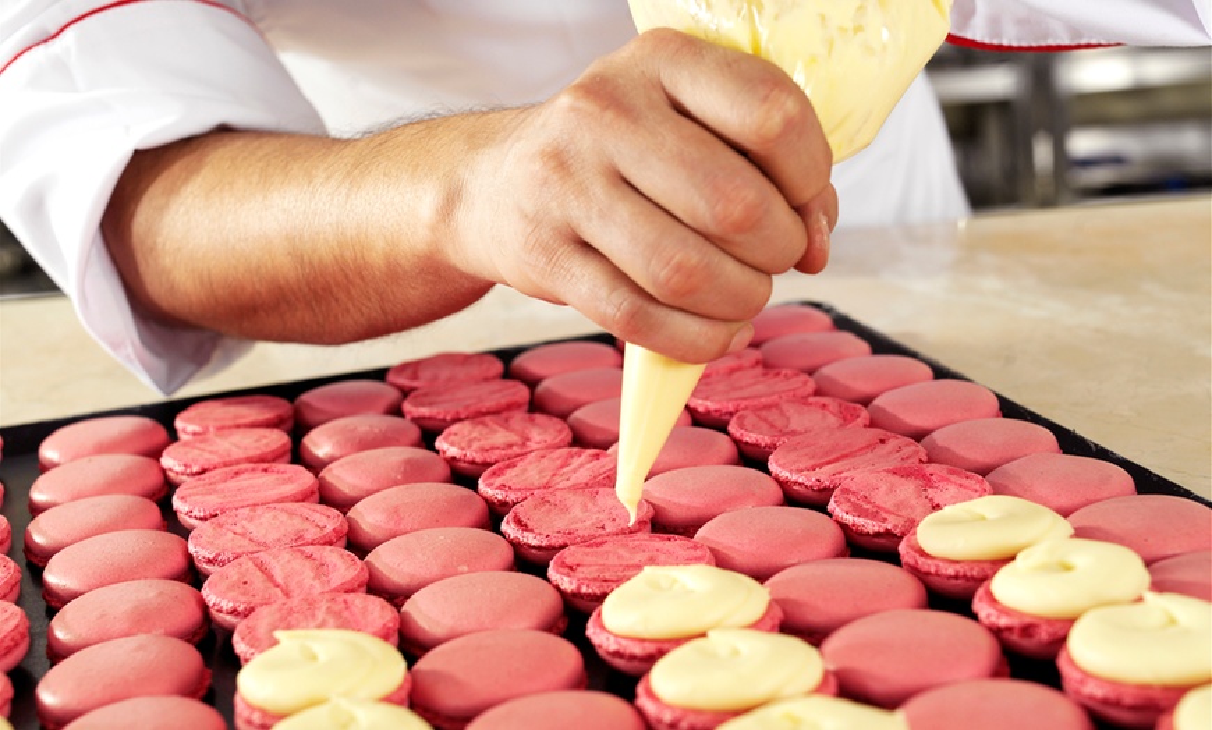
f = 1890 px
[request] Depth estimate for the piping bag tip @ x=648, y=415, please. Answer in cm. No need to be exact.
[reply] 50
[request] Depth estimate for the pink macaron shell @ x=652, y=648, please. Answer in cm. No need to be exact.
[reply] 48
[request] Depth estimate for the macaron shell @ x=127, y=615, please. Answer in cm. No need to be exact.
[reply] 52
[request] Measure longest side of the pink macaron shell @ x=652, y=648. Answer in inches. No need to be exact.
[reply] 2
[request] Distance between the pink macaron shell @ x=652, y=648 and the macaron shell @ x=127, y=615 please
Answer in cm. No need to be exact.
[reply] 15
